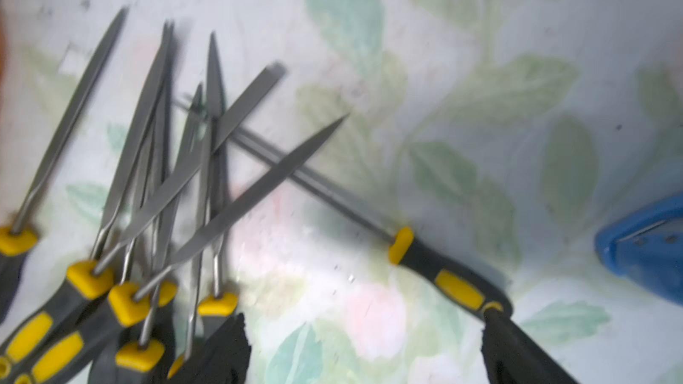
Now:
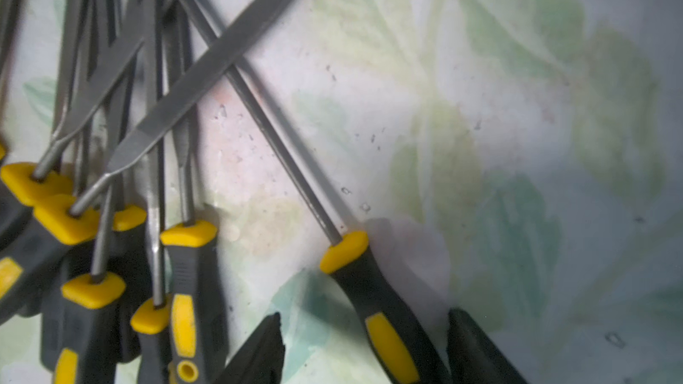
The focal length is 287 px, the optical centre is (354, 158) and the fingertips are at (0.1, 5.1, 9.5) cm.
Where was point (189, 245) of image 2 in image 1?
[221, 314]
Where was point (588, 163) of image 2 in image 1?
[484, 251]
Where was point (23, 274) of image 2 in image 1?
[83, 349]
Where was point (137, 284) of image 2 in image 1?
[169, 348]
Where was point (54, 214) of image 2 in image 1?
[118, 301]
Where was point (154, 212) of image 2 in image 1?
[192, 290]
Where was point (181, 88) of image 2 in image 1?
[236, 205]
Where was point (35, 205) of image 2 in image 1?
[104, 296]
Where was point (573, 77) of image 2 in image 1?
[473, 203]
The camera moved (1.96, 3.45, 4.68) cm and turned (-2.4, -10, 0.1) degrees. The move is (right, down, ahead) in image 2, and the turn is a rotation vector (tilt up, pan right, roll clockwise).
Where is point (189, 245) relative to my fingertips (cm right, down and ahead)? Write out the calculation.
In image 1: (221, 314)
Lens distortion: small
Without the rotation = (221, 314) rotated by (2.4, 10, -0.1) degrees = (280, 290)
Shift in x = 280 − 189 = 91 px
Pixels from centre = 280 − 354 = -74 px
Depth = (focal length × move right − pixels from centre × move ahead) / shift = (287 × 1.96 − (-74) × 4.68) / 91 = (562.52 − (-346.32)) / 91 = 908.84 / 91 = 10.0 cm
Right of the camera ≈ -5.8 cm
Down from the camera ≈ 2.8 cm
Offset = (right, down, depth) − fingertips = (-5.8, 2.8, 10.0) − (0.1, 5.1, 9.5) = (-5.9, -2.3, 0.5) cm
Is that point where the fingertips would close? no
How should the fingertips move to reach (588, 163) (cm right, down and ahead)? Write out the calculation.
In image 1: (484, 251)
Lens distortion: small, but non-square pixels can throw off triangulation
Depth by eye ≈ 7.9 cm
Right of the camera = (x − centre x) × depth / focal length = (588 − 354) × 7.9 / 287 = 6.4 cm
Down from the camera = (y − centre y) × depth / focal length = (163 − 158) × 7.9 / 287 = 0.1 cm
Offset = (right, down, depth) − fingertips = (6.4, 0.1, 7.9) − (0.1, 5.1, 9.5) = (6.3, -5.0, -1.6) cm
Is that point where the fingertips would close? no
